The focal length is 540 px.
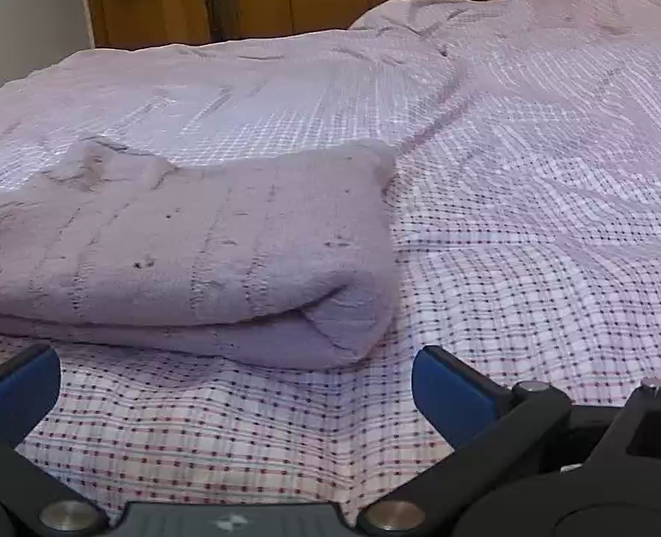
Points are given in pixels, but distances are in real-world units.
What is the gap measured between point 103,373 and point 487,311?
0.622 ft

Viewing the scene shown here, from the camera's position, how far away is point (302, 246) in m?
0.232

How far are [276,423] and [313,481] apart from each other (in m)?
0.031

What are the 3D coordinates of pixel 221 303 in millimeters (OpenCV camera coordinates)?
(-43, 14, 219)

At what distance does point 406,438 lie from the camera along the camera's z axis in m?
0.214

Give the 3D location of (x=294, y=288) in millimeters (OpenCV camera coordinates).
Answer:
(-14, 8, 219)

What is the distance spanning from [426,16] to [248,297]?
1715 millimetres

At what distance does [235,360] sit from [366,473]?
0.076m

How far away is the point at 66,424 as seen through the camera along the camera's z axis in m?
0.192

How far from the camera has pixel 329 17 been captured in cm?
292.5

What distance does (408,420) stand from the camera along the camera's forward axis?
22.2 cm

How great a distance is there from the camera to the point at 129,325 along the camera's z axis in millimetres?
229

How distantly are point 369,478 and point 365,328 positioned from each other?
63 mm

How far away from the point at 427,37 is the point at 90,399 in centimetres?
161.9

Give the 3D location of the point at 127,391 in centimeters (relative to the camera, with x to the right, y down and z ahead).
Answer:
(-8.1, 5.2, 21.0)

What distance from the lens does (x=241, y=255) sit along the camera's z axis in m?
0.228

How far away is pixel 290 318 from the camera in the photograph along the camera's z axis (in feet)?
0.765

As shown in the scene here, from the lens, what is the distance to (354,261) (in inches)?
8.94
